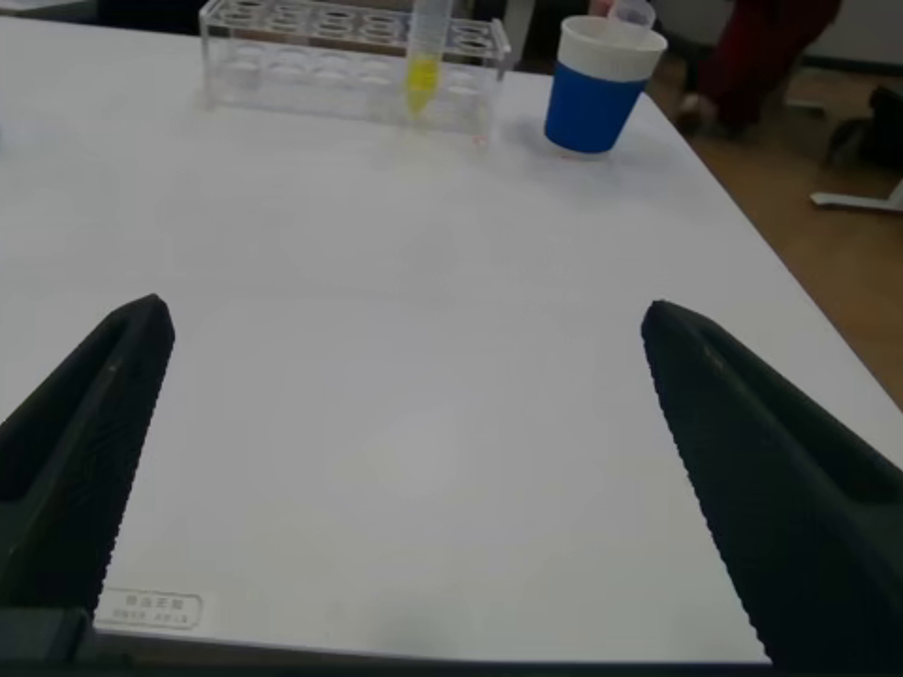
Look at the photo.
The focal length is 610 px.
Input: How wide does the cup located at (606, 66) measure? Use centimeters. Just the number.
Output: 6.3
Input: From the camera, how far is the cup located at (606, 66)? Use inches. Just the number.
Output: 17.2
